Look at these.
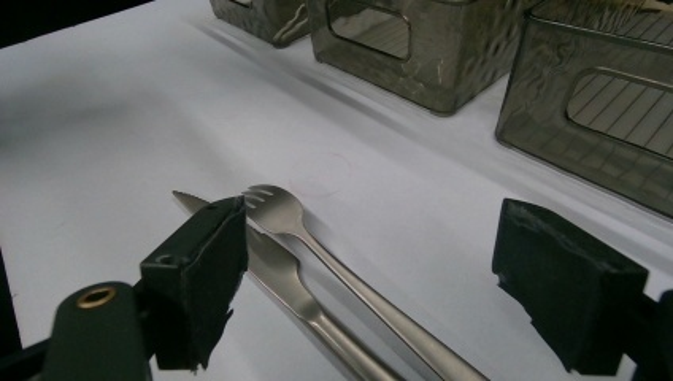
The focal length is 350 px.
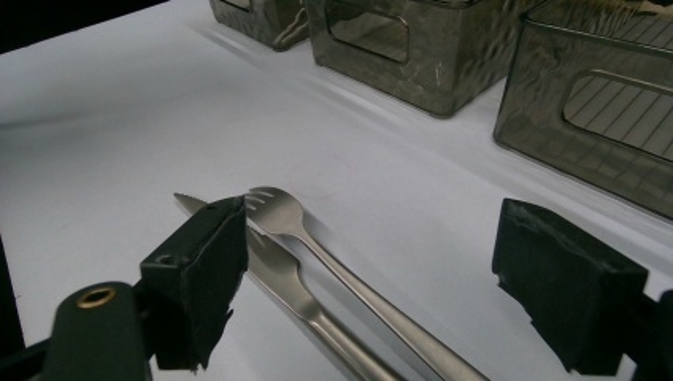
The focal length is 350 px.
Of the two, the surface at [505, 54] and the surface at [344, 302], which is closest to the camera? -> The surface at [344, 302] is closest.
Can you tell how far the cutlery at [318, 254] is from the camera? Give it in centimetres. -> Estimated at 17.5 cm.
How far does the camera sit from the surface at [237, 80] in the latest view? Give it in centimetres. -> About 31.9 cm from the camera.
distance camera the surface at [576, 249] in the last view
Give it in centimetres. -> Approximately 6.8 cm.
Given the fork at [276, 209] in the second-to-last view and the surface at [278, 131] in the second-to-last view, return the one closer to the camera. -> The fork at [276, 209] in the second-to-last view is nearer the lens.
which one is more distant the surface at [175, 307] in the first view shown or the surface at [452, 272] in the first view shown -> It's the surface at [452, 272] in the first view shown.
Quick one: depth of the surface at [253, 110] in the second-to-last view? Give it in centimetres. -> I'd say 27.5 cm.
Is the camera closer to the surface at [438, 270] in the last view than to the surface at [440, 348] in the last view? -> No
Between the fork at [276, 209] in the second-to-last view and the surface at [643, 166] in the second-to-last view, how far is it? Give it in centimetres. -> Straight line: 17.5 cm.
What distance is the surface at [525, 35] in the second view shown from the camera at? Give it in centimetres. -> Somewhere near 17.0 cm.
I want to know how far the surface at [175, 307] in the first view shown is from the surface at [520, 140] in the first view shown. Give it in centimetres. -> Looks like 20.5 cm.
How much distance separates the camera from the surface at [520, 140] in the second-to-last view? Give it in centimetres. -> The camera is 20.4 cm from the surface at [520, 140] in the second-to-last view.
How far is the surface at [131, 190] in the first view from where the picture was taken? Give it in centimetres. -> That's 22.7 cm.
